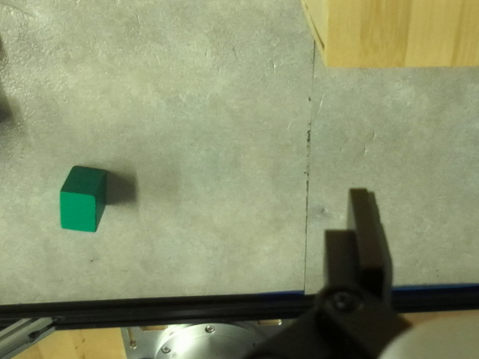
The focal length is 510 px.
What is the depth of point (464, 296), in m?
0.536
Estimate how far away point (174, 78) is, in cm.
40.0
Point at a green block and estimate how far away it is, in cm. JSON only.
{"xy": [85, 184], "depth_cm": 41.4}
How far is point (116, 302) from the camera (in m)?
0.516
